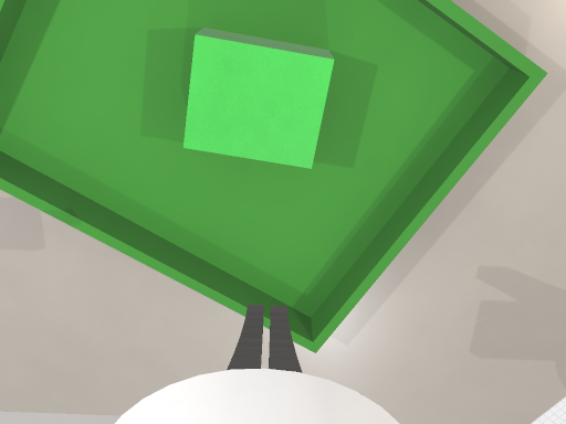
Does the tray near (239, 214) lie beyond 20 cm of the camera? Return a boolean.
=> True
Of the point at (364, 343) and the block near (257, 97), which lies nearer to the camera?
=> block near (257, 97)
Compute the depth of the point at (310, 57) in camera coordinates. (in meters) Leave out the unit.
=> 0.227
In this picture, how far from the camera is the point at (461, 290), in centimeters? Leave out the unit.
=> 31.1
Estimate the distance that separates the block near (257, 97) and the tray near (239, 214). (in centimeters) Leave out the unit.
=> 7.5
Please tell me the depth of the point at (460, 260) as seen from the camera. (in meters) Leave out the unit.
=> 0.303
